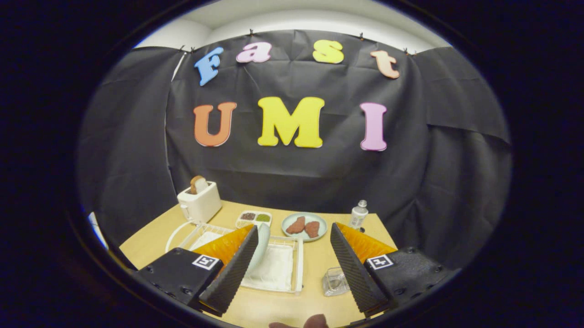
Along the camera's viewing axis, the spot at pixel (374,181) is 0.796 metres out.
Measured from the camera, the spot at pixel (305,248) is 0.475 metres away.
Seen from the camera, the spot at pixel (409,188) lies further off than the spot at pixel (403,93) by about 0.142 metres.
